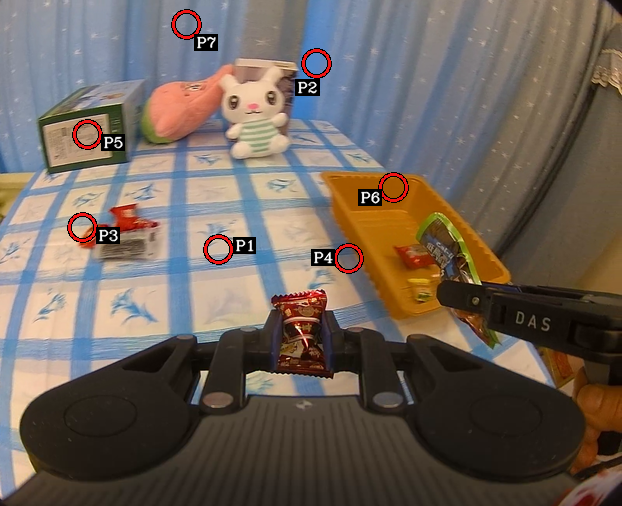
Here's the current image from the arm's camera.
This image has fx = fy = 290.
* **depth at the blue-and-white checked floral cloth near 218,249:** 15.2 inches
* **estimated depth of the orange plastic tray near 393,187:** 20.1 inches
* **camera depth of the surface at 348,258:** 16.5 inches
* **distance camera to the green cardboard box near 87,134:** 16.7 inches
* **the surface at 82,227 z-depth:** 14.0 inches
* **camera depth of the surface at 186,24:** 23.8 inches
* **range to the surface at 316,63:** 29.6 inches
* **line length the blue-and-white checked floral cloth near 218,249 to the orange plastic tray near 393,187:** 12.9 inches
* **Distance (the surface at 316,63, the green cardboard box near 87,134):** 25.9 inches
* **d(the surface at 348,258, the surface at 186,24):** 31.1 inches
